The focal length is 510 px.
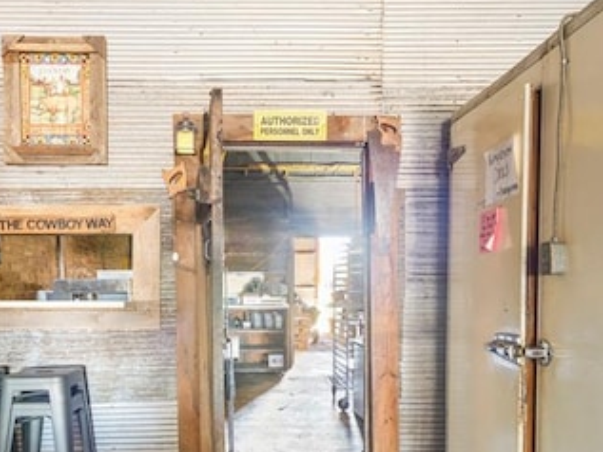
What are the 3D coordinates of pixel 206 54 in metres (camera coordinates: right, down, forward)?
(-0.50, -0.85, 2.65)

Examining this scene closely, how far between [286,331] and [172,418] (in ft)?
15.7

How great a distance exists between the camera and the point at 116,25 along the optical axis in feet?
8.57

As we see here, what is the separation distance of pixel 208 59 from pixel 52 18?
2.62 ft

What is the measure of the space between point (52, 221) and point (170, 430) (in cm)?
121

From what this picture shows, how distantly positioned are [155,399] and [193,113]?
1466mm

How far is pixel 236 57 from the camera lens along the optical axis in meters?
2.67

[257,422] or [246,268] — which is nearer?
[257,422]

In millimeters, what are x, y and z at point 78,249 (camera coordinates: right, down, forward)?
(-1354, 149, 2950)

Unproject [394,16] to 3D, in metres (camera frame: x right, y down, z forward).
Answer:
(0.45, -1.04, 2.80)

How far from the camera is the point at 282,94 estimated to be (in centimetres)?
268

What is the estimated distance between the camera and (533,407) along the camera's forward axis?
67.3 inches

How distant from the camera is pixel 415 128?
108 inches

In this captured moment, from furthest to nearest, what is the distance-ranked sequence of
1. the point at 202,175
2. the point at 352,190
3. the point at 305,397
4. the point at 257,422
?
the point at 352,190 → the point at 305,397 → the point at 257,422 → the point at 202,175

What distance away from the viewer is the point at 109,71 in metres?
2.57

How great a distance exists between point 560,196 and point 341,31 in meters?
1.53

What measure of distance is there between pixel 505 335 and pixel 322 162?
387cm

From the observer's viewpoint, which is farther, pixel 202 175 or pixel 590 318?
pixel 202 175

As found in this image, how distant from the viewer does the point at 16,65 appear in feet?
8.19

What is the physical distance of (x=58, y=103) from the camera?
2504mm

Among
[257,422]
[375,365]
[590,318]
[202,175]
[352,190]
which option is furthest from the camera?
[352,190]

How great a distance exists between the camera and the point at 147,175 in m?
2.55
